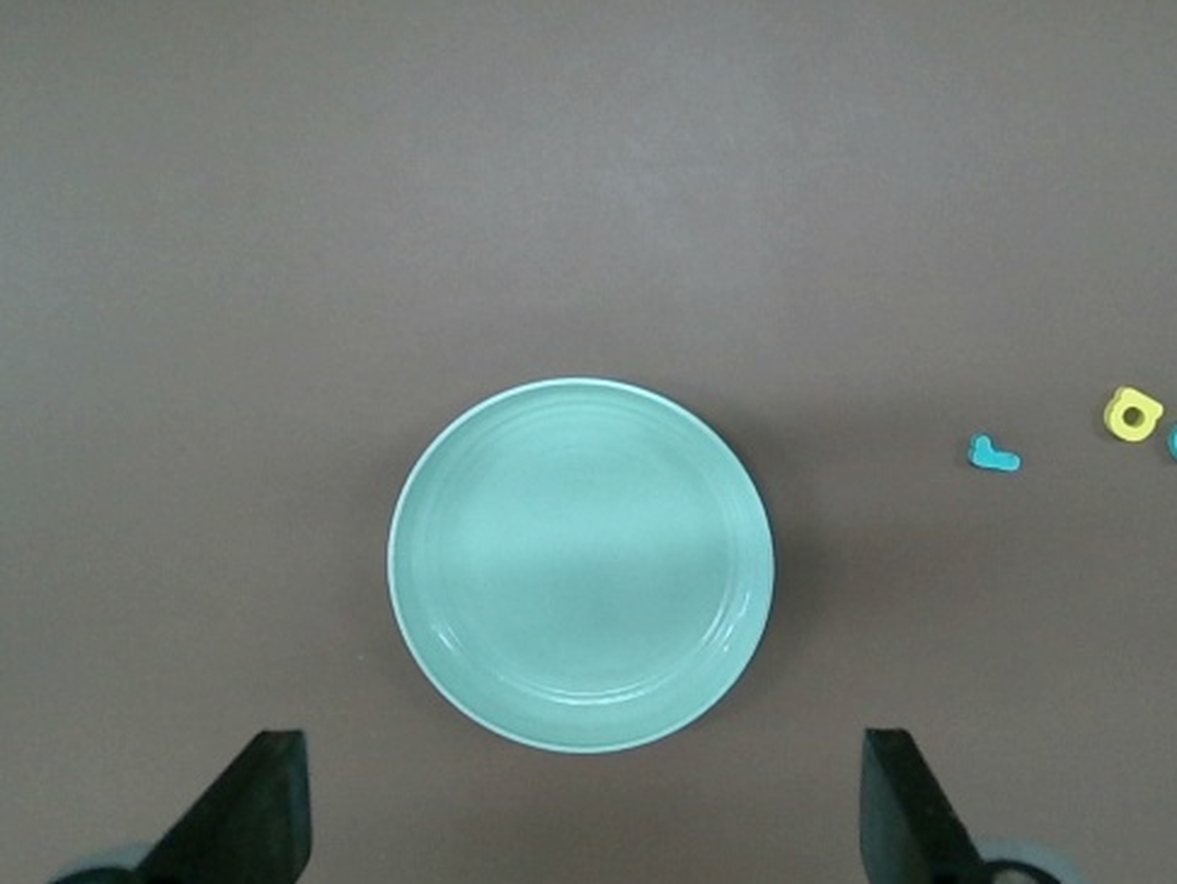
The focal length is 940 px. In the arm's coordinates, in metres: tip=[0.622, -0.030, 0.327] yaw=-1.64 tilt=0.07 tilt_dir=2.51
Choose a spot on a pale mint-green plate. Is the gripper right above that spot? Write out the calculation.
Pale mint-green plate: pixel (582, 555)
Going straight down, the gripper lands at: (649, 426)
Error right in the picture: about -0.037 m
Error up in the picture: about -0.070 m
Picture right, in the arm's axes = (cos(yaw), sin(yaw)) = (cos(-1.64), sin(-1.64)) = (-0.069, -0.998)
Picture up, in the arm's axes = (-sin(yaw), cos(yaw)) = (0.998, -0.069)
Move = error right * picture right + error up * picture up = -0.037 * (-0.069, -0.998) + (-0.070) * (0.998, -0.069) = (-0.067, 0.042) m
Target = tip + move = (0.622, -0.030) + (-0.067, 0.042) = (0.555, 0.012) m
Length of the move = sqrt((-0.067)^2 + 0.042^2) = 0.079 m
Lined up (within 0.02 m)? 0.079 >= 0.02, so no
